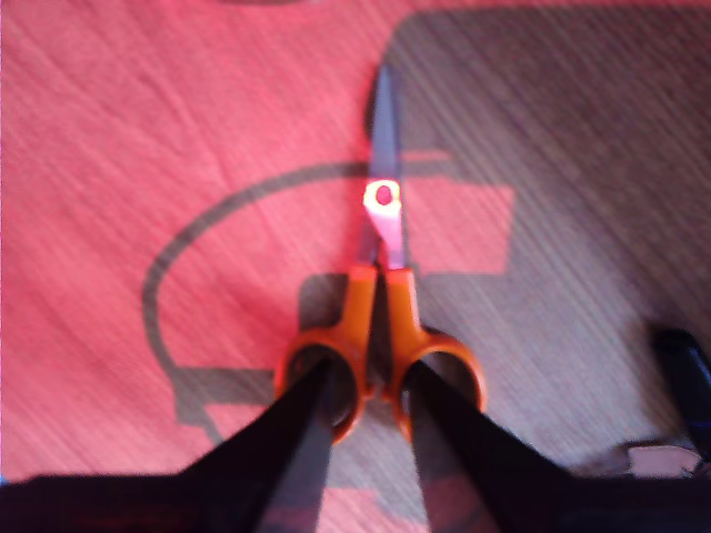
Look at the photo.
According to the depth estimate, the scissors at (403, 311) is 5 in from the camera.
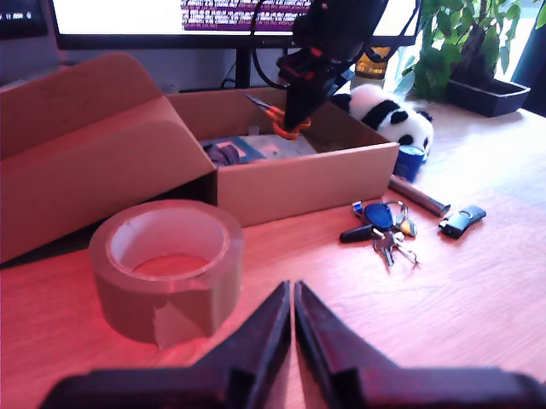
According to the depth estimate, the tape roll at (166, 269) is 13 in from the camera.
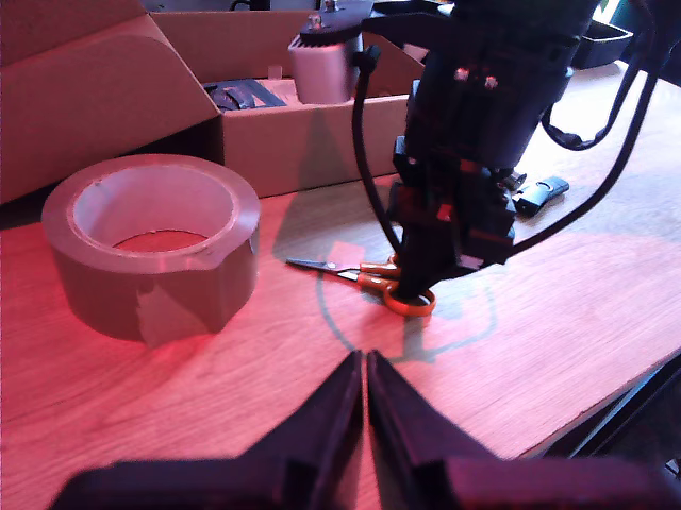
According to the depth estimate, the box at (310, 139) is 13 in from the camera.
